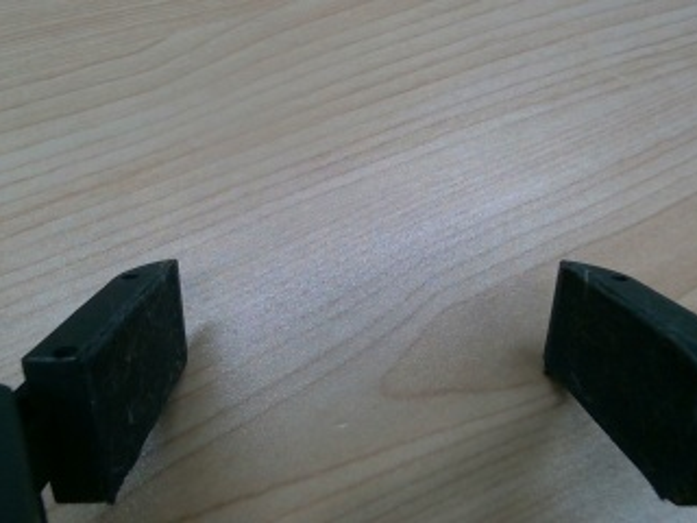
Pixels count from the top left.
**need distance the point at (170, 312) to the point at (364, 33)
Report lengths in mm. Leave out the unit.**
118

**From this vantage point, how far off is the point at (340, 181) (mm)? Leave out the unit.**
128

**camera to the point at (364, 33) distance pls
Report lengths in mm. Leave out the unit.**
157

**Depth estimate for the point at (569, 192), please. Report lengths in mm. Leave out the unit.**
130

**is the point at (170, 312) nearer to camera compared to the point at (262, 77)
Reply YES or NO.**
YES

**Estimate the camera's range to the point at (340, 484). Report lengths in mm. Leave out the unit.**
93

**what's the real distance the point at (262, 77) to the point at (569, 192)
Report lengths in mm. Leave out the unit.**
95

